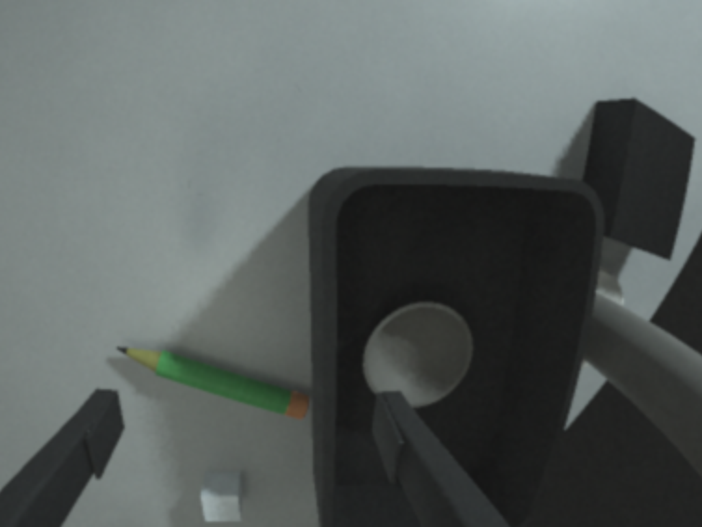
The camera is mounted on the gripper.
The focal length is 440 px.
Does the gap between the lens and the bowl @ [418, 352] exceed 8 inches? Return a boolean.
True
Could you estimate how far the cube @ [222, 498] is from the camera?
11.5 inches
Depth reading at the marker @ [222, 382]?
11.1 inches
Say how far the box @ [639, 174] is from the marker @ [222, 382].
13.0 inches
